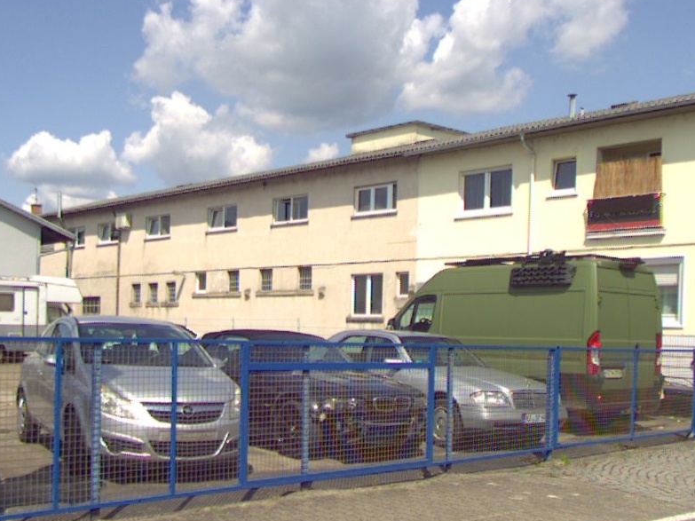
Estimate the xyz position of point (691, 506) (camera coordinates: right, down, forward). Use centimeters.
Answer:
(297, 208, 793)

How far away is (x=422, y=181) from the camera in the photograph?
29.8 metres

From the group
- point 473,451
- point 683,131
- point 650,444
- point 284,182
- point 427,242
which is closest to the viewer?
point 473,451

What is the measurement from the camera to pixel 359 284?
3123cm

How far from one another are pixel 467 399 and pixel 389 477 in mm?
2826

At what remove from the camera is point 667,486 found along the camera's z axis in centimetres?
883

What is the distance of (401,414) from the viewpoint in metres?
8.21

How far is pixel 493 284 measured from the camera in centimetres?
1425

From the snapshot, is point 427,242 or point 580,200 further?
point 427,242

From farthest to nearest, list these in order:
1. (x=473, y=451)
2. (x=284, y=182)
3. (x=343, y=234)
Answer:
(x=284, y=182), (x=343, y=234), (x=473, y=451)

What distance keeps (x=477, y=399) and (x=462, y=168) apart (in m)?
18.5

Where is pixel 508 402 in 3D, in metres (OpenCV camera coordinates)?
(1.67, 1.45, 9.50)

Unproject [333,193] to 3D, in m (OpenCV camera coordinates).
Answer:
(-0.60, -2.31, 32.50)

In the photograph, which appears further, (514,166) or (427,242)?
(427,242)

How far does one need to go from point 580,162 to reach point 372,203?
7808mm

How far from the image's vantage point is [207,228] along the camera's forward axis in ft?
123

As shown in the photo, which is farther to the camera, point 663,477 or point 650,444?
point 650,444

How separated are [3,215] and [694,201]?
2544 centimetres

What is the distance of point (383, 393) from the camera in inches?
317

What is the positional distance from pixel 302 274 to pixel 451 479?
101 ft

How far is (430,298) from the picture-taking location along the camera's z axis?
15.1 meters

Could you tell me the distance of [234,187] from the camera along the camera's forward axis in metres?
36.3

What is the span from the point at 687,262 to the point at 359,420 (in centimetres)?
1673
